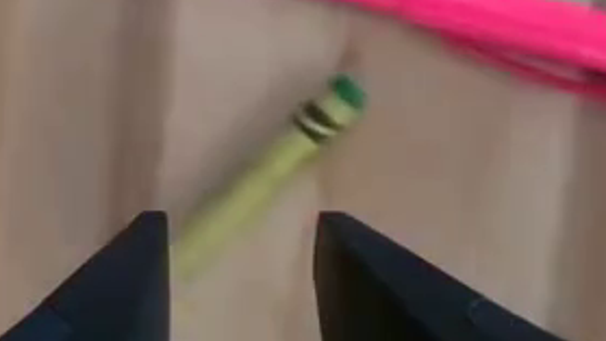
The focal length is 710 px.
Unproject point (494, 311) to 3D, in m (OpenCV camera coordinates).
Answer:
(0.018, 0.014, 0.076)

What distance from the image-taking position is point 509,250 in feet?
0.53

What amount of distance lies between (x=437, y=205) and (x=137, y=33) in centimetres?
8.0

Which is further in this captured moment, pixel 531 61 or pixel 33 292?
pixel 33 292

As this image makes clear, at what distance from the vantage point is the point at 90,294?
7.5 centimetres

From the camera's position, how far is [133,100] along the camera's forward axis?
0.554ft

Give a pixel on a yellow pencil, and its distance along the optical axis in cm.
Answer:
(261, 177), 16.4 cm

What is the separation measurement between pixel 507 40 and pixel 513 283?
52 millimetres

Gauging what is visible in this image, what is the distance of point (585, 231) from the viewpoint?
6.25 inches

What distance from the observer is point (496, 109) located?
0.520 feet

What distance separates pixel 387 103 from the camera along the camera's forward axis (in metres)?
0.16

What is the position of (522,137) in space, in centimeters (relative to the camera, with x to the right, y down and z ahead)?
(4.5, -0.7, 15.9)

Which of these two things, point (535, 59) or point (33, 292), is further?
point (33, 292)

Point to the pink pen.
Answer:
[422,1]

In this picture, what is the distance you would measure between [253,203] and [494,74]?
6.0 centimetres

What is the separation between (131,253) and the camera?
0.285 ft

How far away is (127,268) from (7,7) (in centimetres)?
11.8

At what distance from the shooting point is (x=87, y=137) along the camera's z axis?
0.563ft
